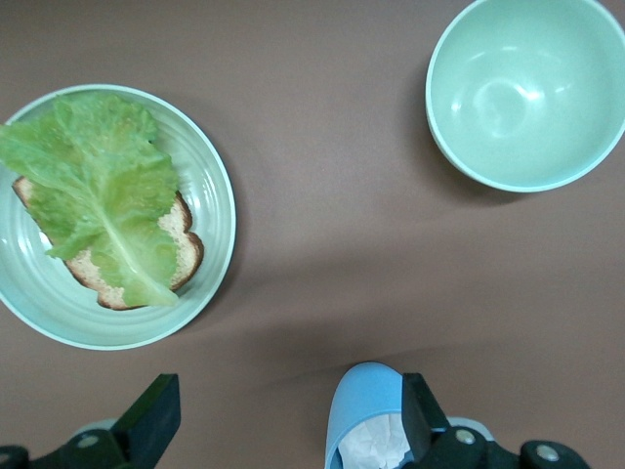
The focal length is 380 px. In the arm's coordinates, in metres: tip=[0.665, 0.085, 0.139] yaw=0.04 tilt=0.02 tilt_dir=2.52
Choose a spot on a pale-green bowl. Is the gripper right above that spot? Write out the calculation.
Pale-green bowl: at (527, 92)
Spot straight below the gripper: (306, 301)
Offset right in the image ≈ 0.171 m
Offset up in the image ≈ 0.160 m
Image right, in the arm's axes = (cos(yaw), sin(yaw)) = (cos(0.04), sin(0.04)) = (0.999, 0.040)
Image up, in the arm's axes = (-sin(yaw), cos(yaw)) = (-0.040, 0.999)
Move = offset right · image right + offset up · image up = 0.171 · (0.999, 0.040) + 0.160 · (-0.040, 0.999) = (0.164, 0.167) m
Target = tip + move = (0.665, 0.085) + (0.164, 0.167) = (0.829, 0.252) m
Length of the move = √(0.164² + 0.167²) = 0.234 m
Lined up (within 0.02 m)? 0.234 ≥ 0.02, so no
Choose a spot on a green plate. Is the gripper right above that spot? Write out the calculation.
Green plate: at (220, 196)
Spot straight below the gripper: (306, 301)
Offset right in the image ≈ -0.066 m
Offset up in the image ≈ 0.087 m
Image right, in the arm's axes = (cos(yaw), sin(yaw)) = (cos(0.04), sin(0.04)) = (0.999, 0.040)
Image up, in the arm's axes = (-sin(yaw), cos(yaw)) = (-0.040, 0.999)
Move = offset right · image right + offset up · image up = -0.066 · (0.999, 0.040) + 0.087 · (-0.040, 0.999) = (-0.069, 0.084) m
Target = tip + move = (0.665, 0.085) + (-0.069, 0.084) = (0.596, 0.169) m
Length of the move = √((-0.069)² + 0.084²) = 0.109 m
Lined up (within 0.02 m)? 0.109 ≥ 0.02, so no
